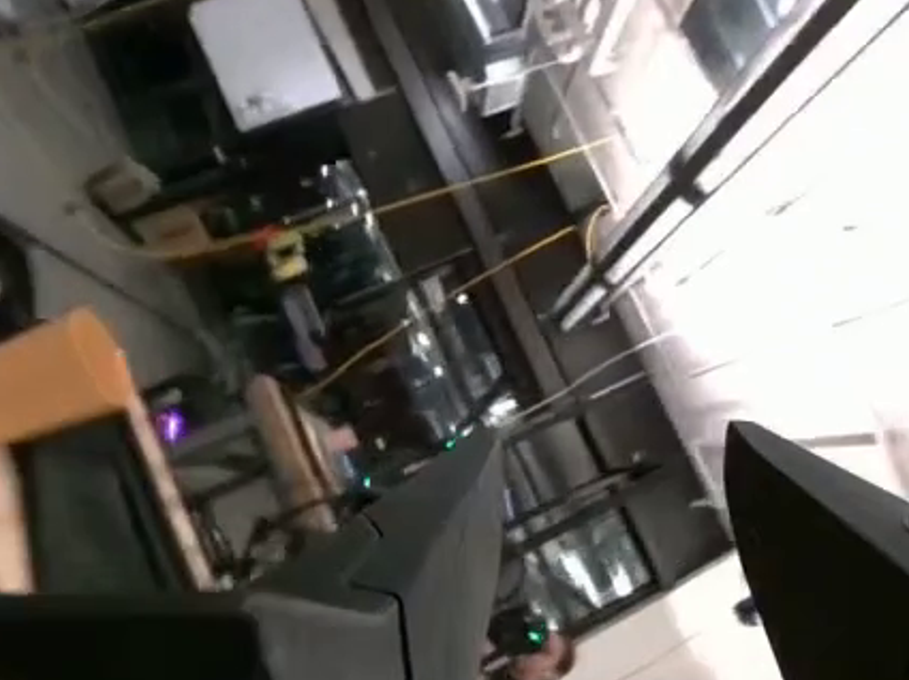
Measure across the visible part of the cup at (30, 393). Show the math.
Actual size ≈ 7.4 cm
Edges: (10, 340), (46, 433)
Size in the image = √((46 - 10)² + (433 - 340)²) = 100 px
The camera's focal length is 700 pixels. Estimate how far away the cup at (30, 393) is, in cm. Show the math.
Depth = focal length · actual size / size in the image = 700 · 7.4 / 100 = 51.8 cm
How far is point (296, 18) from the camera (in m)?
4.321
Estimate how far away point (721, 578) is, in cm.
357.1
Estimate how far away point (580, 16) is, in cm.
343.1
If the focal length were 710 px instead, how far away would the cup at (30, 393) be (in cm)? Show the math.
Depth = focal length · actual size / size in the image = 710 · 7.4 / 100 = 52.5 cm
